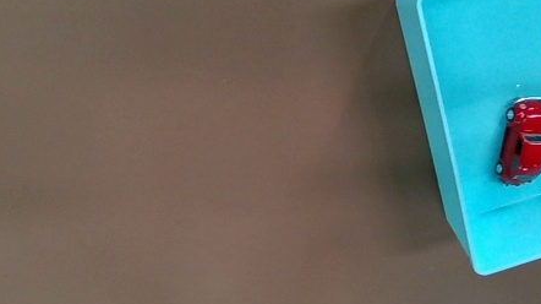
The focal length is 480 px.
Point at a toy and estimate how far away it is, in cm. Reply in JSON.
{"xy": [524, 142], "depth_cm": 53.8}
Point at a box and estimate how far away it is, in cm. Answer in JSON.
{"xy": [436, 123], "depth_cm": 48.6}
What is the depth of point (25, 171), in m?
0.573
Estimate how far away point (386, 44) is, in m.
0.525
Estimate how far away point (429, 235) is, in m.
0.624
